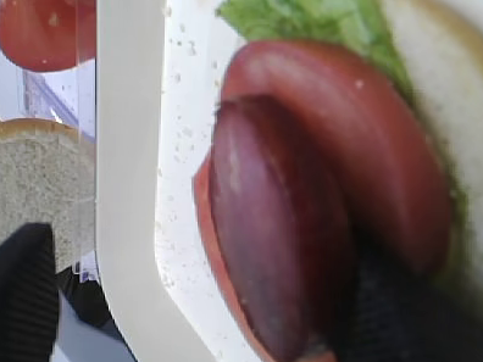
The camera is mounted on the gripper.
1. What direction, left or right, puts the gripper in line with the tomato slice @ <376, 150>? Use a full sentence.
To line up with the tomato slice @ <376, 150>, the gripper must shift right.
